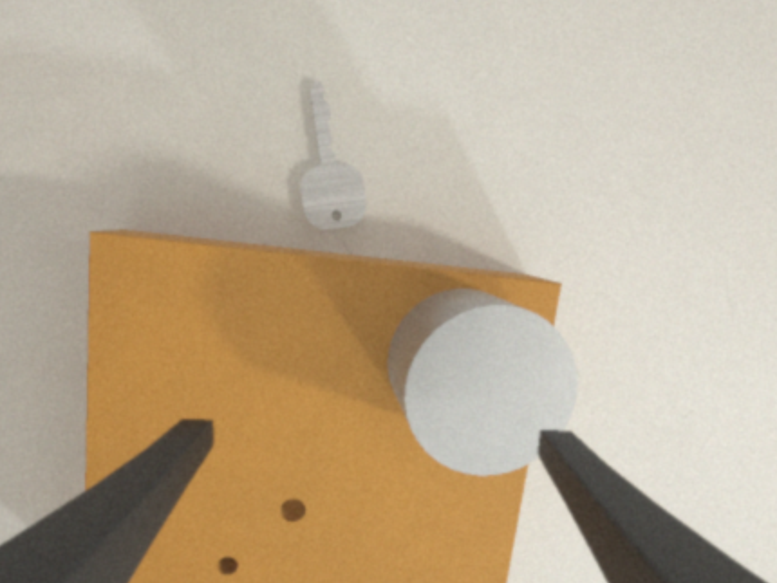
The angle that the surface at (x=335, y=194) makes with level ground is 0°.
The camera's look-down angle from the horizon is 79°.
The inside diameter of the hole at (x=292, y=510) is 1cm.
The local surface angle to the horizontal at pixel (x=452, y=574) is 0°.
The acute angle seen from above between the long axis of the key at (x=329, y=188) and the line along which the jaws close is 81°.
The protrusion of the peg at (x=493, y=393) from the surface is 4cm.
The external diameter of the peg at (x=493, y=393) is 5cm.
